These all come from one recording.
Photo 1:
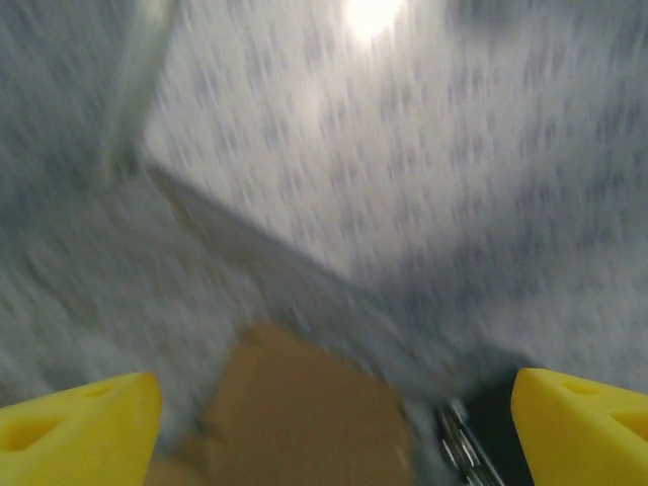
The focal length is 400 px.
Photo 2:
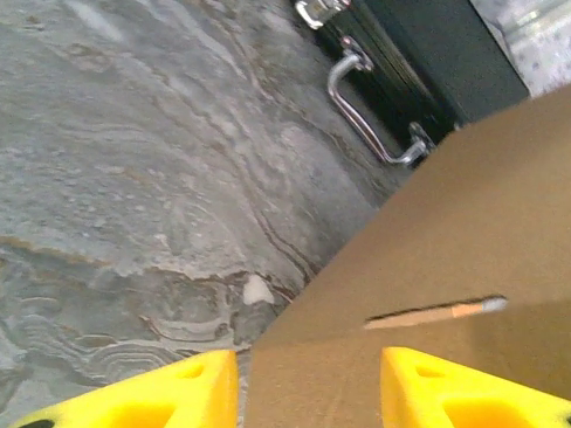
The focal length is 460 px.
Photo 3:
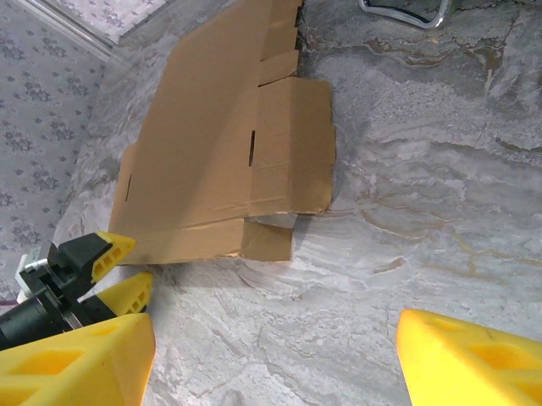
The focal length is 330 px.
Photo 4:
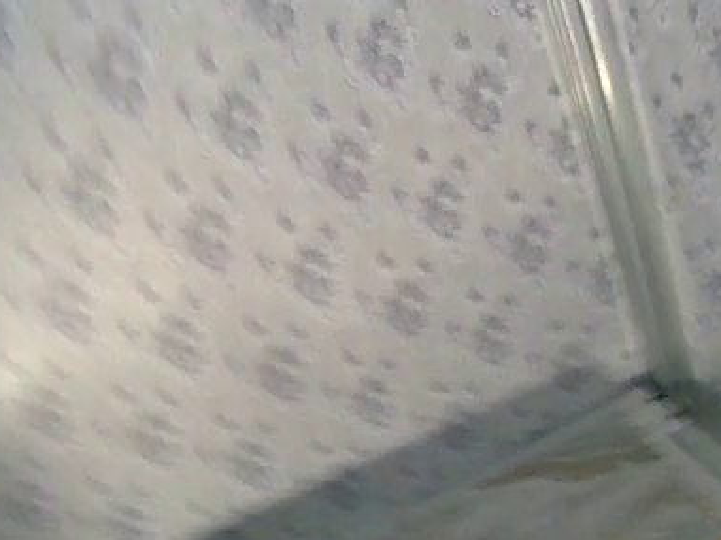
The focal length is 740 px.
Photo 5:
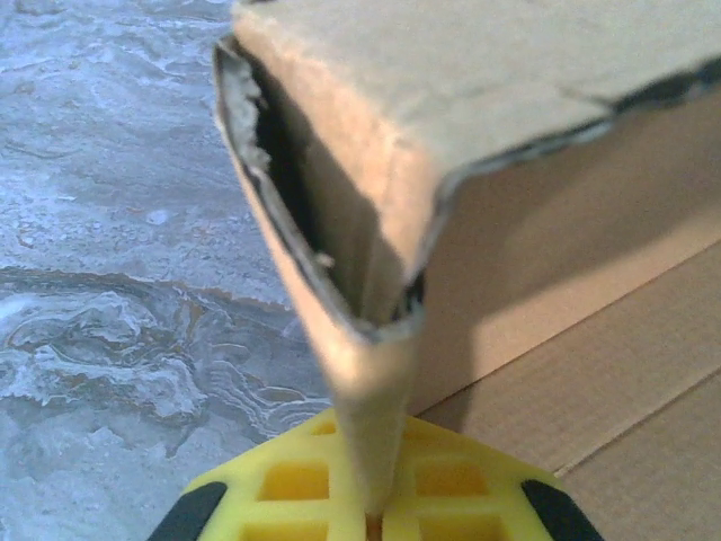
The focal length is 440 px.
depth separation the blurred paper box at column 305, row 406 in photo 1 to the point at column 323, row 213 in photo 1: 0.157 meters
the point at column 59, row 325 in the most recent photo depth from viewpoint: 0.183 meters
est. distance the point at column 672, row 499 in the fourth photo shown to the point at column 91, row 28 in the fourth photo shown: 0.517 meters
